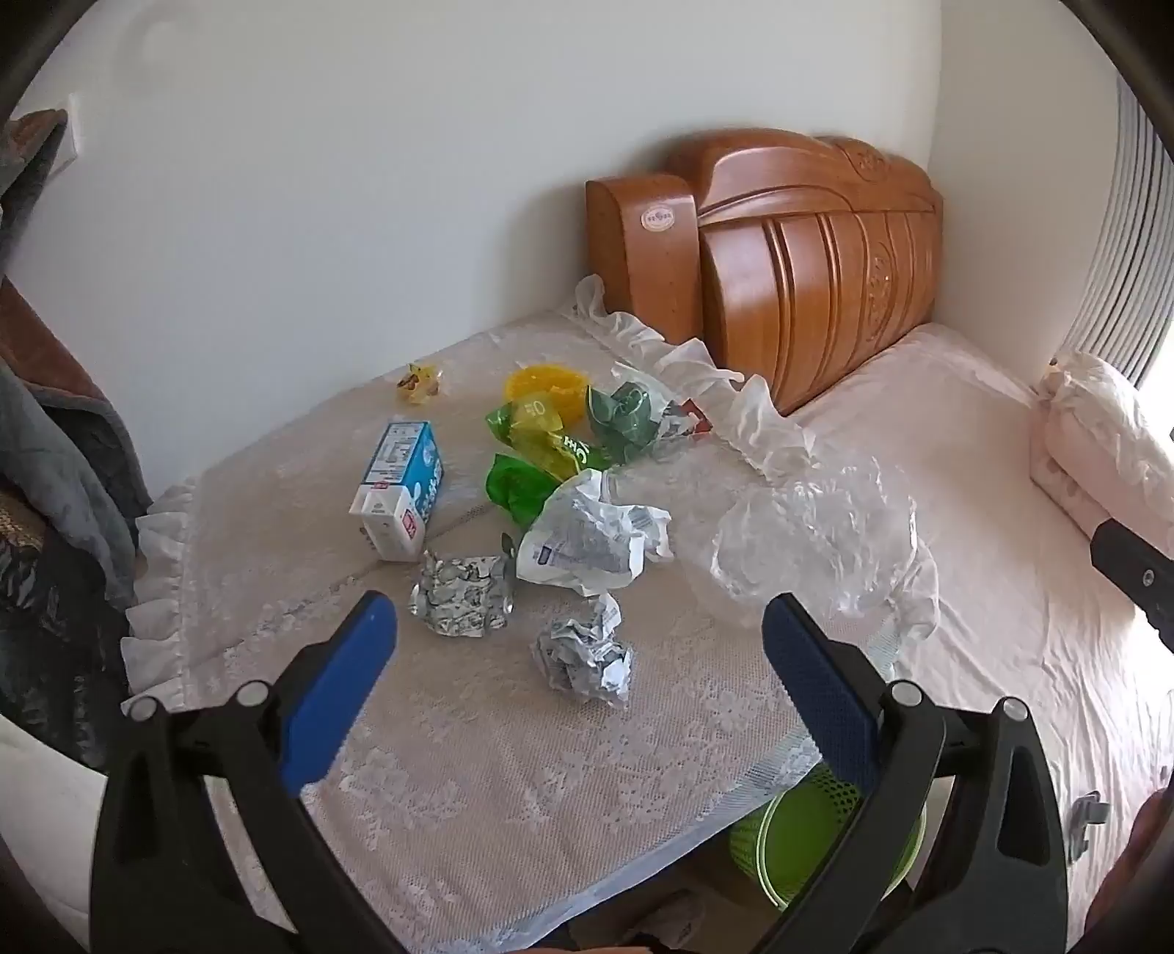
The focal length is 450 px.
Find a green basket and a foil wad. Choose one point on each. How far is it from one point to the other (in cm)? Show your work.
Green basket: pixel (780, 842), depth ≈ 49.5 cm
Foil wad: pixel (462, 594), depth ≈ 33.5 cm
Difference in the image plane ≈ 64.7 cm
Depth difference = 49.5 − 33.5 = 16.0 cm
Straight-line distance = √(difference in the image plane² + depth difference²) = √(64.7² + 16.0²) = 66.6 cm
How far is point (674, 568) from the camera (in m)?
0.343
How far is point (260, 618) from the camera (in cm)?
31.6
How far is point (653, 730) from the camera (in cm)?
26.1
